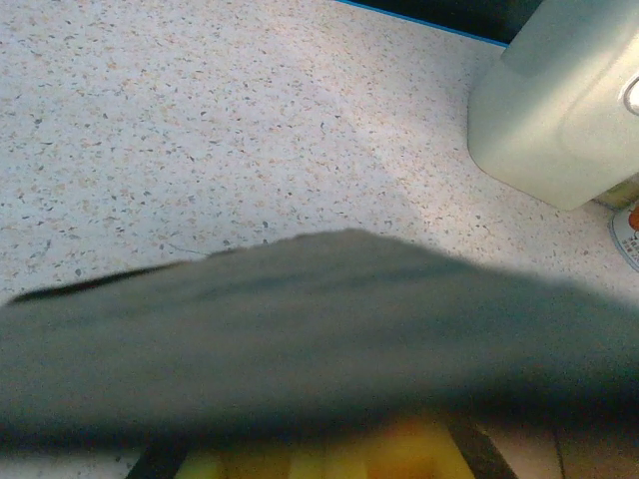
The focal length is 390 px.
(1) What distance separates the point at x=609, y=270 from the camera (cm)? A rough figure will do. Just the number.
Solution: 32
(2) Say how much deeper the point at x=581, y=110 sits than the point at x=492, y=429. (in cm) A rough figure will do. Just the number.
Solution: 4
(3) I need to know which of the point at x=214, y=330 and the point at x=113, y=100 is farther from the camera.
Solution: point at x=113, y=100
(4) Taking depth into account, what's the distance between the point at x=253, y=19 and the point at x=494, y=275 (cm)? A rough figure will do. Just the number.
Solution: 28
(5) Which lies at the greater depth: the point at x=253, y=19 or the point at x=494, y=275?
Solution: point at x=253, y=19
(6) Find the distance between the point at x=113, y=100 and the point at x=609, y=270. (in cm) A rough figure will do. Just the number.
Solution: 40
